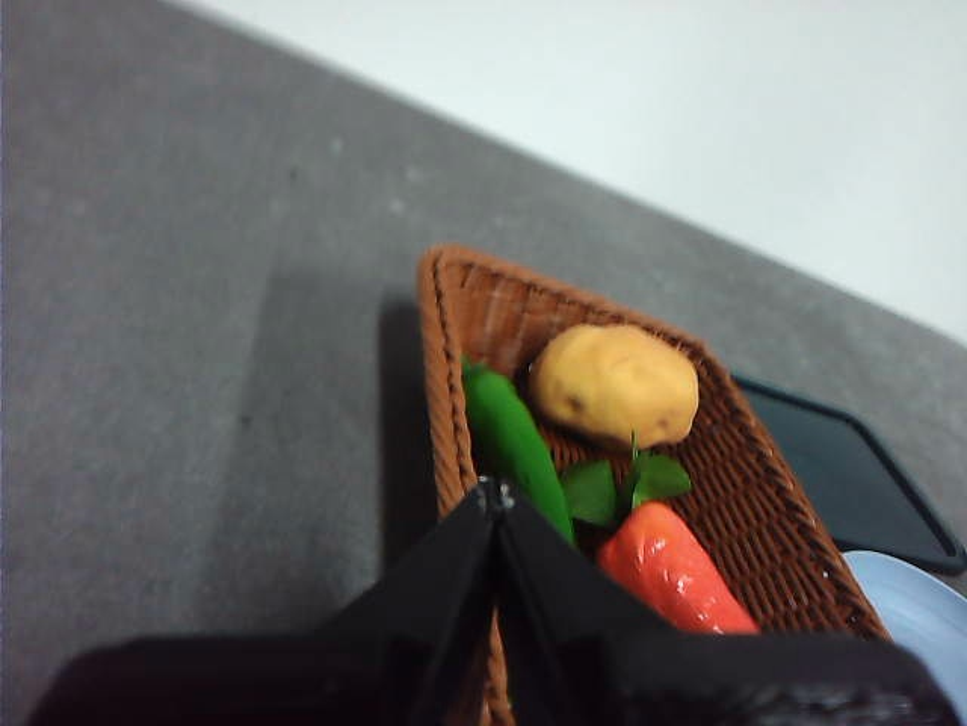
Considering only width, is the potato narrow enough to pass between fingers opened to 3.6 cm? Return JSON. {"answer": false}
In the image, should the basket at (491,310) move up or down to reach the green pepper? Return JSON. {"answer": "down"}
In the wrist camera's frame, what's the left/right, up/down and forward/back translation from the potato at (609,381) to the green pepper at (505,434)? [centimeters] Count right and down and forward as positive. Return JSON. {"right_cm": -5.2, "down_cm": 2.2, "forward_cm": -3.7}
